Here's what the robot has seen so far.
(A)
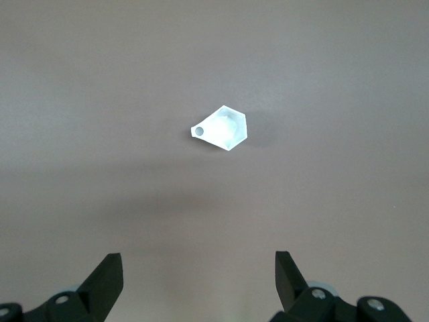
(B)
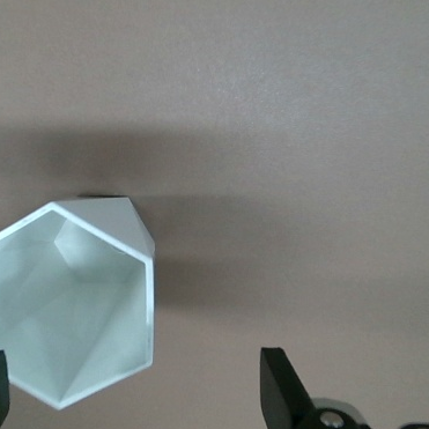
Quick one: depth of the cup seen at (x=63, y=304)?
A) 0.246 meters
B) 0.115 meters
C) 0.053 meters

A) 0.246 meters

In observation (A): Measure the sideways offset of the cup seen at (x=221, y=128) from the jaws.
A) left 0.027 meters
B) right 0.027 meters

B) right 0.027 meters

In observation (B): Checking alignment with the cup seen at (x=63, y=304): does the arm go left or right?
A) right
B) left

B) left

